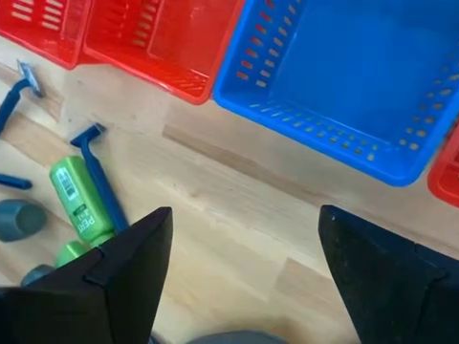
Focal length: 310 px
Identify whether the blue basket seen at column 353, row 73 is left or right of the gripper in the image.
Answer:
Right.
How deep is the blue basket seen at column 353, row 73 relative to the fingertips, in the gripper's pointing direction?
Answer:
108 millimetres.
